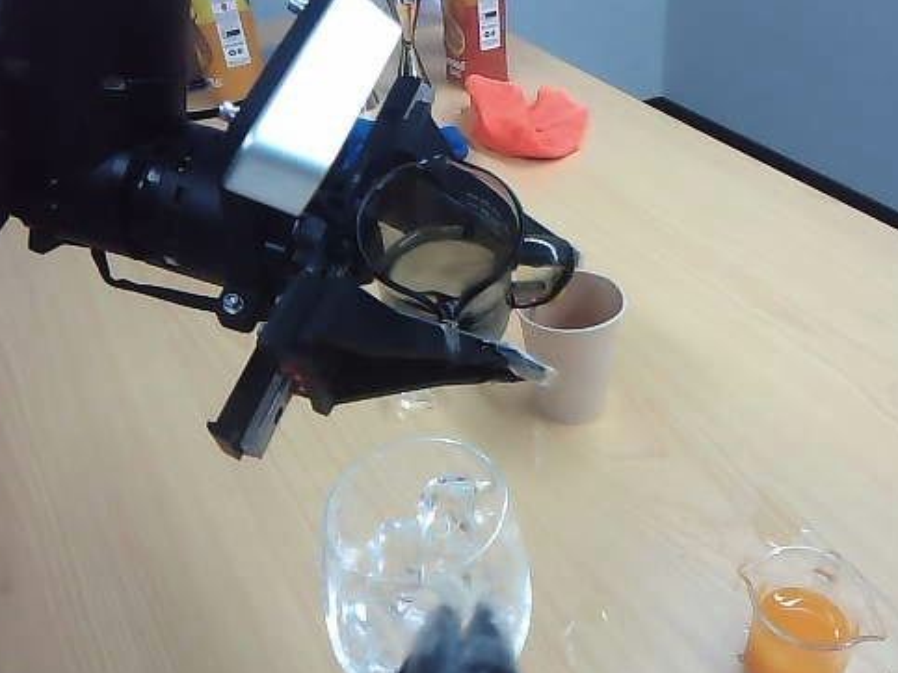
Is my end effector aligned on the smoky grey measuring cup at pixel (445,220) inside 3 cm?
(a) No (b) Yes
a
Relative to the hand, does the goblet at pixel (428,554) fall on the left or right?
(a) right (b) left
b
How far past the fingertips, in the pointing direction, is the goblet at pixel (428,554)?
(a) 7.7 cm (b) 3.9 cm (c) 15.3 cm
c
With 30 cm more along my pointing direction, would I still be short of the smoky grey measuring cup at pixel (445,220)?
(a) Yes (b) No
b
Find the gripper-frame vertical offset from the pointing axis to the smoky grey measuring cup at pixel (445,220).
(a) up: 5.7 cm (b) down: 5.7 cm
b
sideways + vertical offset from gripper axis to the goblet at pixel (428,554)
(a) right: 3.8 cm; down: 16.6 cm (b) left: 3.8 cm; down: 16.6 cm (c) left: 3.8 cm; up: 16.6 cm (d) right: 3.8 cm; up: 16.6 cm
b
